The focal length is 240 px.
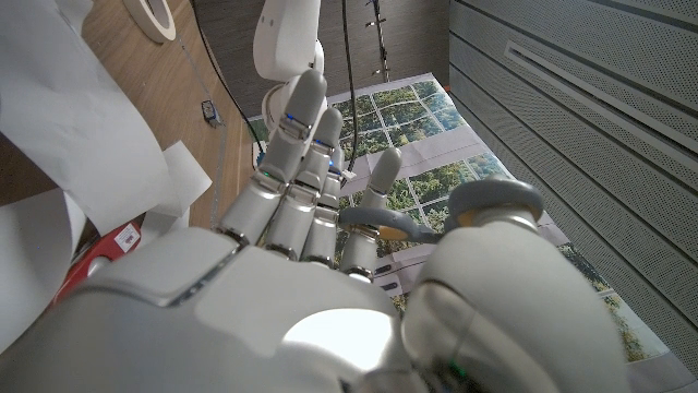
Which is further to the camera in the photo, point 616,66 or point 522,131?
point 522,131

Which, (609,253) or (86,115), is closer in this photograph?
(86,115)

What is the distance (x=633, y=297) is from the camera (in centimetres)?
118.1

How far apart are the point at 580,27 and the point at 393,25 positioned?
44.87 inches

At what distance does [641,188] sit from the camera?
1.051 metres

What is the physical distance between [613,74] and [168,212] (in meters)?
1.642

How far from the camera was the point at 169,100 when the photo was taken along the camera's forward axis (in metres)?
0.448

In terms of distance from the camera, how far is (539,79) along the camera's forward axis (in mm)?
1388

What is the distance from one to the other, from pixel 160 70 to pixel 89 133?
321mm

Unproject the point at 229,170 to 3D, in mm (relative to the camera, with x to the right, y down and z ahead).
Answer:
(-339, -86, 661)

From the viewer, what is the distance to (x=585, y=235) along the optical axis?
4.416 ft

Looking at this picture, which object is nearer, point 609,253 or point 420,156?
point 420,156

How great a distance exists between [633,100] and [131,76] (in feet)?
5.398

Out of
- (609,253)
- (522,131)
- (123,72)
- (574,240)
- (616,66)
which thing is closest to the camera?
(123,72)

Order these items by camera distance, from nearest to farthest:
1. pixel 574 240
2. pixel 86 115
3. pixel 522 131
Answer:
pixel 86 115
pixel 574 240
pixel 522 131

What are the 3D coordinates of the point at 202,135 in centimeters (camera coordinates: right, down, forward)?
(-34.4, -14.4, 55.0)

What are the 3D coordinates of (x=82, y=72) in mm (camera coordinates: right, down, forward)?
(-224, -101, 200)

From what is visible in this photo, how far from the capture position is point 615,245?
120.2 centimetres

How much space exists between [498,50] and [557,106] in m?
0.556

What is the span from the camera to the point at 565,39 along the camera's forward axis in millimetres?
1209

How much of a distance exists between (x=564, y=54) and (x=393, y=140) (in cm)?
107.2

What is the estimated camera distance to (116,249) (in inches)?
9.27

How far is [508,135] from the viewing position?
5.596ft
